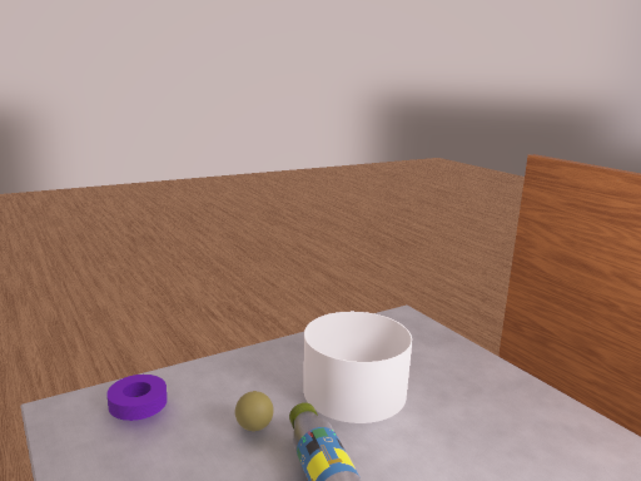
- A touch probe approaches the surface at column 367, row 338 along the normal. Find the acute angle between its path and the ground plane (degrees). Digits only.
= 1
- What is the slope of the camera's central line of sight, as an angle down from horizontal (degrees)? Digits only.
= 18
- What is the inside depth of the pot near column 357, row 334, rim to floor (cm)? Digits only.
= 7.7
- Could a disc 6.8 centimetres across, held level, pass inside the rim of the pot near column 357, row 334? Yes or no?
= yes
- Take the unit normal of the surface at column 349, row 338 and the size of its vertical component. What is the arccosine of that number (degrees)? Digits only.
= 89
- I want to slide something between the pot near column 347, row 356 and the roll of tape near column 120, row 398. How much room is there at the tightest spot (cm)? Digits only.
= 16.5
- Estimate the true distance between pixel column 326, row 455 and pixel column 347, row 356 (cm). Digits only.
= 24.0
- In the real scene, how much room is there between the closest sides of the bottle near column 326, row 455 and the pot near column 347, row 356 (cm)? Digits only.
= 2.7
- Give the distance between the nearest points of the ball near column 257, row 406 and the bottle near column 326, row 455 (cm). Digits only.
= 1.9
